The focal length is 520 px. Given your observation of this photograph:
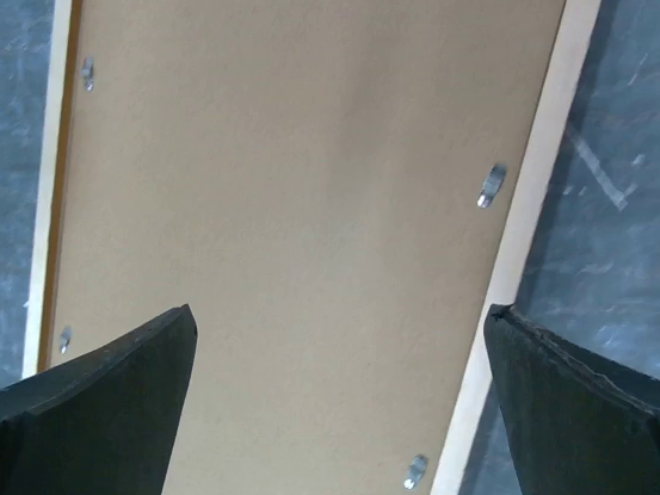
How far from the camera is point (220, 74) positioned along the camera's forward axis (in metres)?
0.334

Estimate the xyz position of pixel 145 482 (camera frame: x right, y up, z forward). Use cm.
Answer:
(-4.0, -5.1, 11.2)

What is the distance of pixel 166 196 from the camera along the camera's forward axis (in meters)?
0.359

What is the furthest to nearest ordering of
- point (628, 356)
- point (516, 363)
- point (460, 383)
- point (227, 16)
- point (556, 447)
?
1. point (227, 16)
2. point (460, 383)
3. point (628, 356)
4. point (516, 363)
5. point (556, 447)

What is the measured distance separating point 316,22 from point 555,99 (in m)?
0.143

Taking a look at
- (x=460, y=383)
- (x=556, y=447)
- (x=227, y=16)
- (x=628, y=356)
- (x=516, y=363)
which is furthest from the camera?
(x=227, y=16)

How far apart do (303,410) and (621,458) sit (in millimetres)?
278

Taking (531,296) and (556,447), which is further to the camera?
(531,296)

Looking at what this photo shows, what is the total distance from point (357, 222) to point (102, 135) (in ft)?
0.664

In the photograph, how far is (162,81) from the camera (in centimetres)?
35.0

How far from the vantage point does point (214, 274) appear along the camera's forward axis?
0.351 meters

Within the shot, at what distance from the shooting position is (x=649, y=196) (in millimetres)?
250

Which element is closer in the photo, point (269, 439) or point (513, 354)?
point (513, 354)

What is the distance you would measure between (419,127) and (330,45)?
7.3cm

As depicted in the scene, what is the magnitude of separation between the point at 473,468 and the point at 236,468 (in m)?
0.164

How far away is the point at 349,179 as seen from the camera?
308 mm

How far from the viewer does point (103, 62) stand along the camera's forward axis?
1.208ft

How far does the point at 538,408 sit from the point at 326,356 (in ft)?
0.739

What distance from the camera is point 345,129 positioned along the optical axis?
30.6cm

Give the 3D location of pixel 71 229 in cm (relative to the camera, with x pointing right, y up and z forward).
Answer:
(-19.6, 1.3, 39.5)

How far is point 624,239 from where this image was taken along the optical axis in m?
0.256

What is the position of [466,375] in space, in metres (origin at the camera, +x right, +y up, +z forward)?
(0.078, -0.073, 0.290)

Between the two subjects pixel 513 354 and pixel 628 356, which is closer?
pixel 513 354
